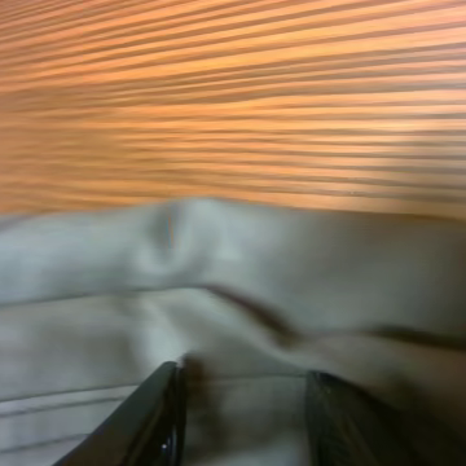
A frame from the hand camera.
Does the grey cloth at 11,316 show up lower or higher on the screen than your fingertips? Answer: Higher.
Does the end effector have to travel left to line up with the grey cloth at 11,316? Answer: Yes.
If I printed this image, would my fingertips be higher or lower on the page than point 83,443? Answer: Higher.
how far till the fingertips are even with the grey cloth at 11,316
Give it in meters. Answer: 0.046 meters forward.
